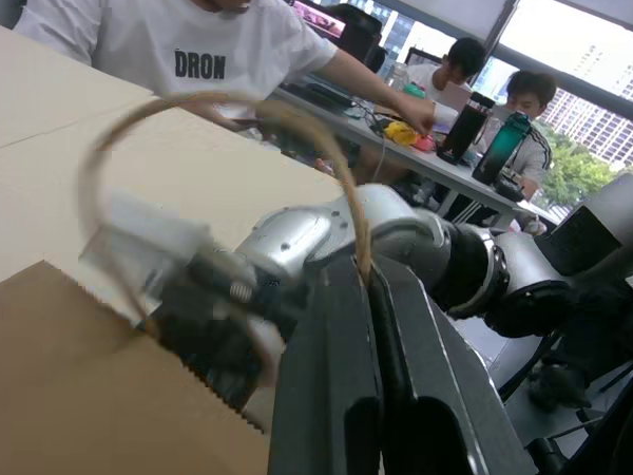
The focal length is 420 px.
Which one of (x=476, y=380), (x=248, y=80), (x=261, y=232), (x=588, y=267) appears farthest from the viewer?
(x=248, y=80)

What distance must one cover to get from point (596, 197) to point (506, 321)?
4.22 inches

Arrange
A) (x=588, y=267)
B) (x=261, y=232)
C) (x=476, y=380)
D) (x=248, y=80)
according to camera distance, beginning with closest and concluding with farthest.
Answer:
(x=476, y=380) → (x=261, y=232) → (x=588, y=267) → (x=248, y=80)

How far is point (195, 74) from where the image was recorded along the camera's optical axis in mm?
866

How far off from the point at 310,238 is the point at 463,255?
0.124m

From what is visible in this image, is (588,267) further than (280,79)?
No

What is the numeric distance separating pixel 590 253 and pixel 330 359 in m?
0.291

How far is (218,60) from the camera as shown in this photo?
34.59 inches

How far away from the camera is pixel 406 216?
24.8 centimetres

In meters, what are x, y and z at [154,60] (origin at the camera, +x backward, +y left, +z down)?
(-0.812, 0.320, -0.351)

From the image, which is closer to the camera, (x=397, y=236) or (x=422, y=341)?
(x=422, y=341)

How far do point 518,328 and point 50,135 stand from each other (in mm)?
448

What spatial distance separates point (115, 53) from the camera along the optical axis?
2.591 feet

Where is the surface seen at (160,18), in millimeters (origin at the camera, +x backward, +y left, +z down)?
(-796, 302, -427)

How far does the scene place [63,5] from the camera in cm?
69.7

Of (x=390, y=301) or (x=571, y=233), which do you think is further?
(x=571, y=233)

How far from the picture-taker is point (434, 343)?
6.5cm

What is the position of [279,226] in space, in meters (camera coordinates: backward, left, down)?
(-0.210, 0.019, -0.006)

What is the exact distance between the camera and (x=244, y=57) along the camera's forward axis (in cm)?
90.2

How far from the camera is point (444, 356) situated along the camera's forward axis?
6.3 centimetres

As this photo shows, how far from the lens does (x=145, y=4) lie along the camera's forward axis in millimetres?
777

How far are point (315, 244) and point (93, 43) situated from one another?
776mm

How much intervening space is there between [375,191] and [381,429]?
0.212 meters
